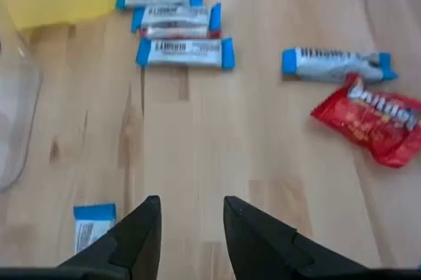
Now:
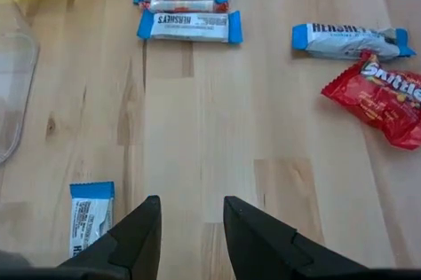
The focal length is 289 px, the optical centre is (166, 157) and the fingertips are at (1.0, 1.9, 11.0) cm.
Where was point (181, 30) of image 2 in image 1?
[177, 56]
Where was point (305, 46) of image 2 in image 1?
[294, 70]
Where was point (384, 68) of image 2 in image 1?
[369, 91]
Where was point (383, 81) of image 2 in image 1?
[368, 104]
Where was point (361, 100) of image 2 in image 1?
[348, 121]
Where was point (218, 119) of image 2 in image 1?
[213, 141]
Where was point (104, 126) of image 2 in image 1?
[105, 149]
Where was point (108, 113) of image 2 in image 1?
[109, 137]
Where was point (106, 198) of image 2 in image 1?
[108, 219]
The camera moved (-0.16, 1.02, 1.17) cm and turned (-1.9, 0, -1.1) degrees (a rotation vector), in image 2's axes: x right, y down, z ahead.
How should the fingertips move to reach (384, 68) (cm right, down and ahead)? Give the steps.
Same point in image 1: (369, 91)
Lens distortion: small
Without the rotation = (369, 91) rotated by (1.9, 0, 1.1) degrees = (372, 85)
Shift in y = 85 − 68 = 17 px
Pixels from centre = 85 − 157 = -72 px
Depth = (focal length × move down − pixels from centre × move ahead) / shift = (289 × 1.02 − (-72) × 1.17) / 17 = (294.78 − (-84.24)) / 17 = 379.02 / 17 = 22.3 cm
Right of the camera ≈ 17.0 cm
Down from the camera ≈ -7.0 cm
From the fingertips = (right, down, depth) − fingertips = (17.0, -7.0, 22.3) − (1.0, 1.9, 11.0) = (16.0, -8.9, 11.3) cm
Would closing now pinch that exact spot? no
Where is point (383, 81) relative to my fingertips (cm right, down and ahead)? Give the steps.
Same point in image 1: (368, 104)
Lens distortion: small
Without the rotation = (368, 104) rotated by (1.9, 0, 1.1) degrees = (370, 98)
Shift in y = 98 − 81 = 17 px
Pixels from centre = 98 − 157 = -59 px
Depth = (focal length × move down − pixels from centre × move ahead) / shift = (289 × 1.02 − (-59) × 1.17) / 17 = (294.78 − (-69.03)) / 17 = 363.81 / 17 = 21.4 cm
Right of the camera ≈ 16.3 cm
Down from the camera ≈ -5.7 cm
From the fingertips = (right, down, depth) − fingertips = (16.3, -5.7, 21.4) − (1.0, 1.9, 11.0) = (15.3, -7.6, 10.4) cm
Would closing now pinch that exact spot? no
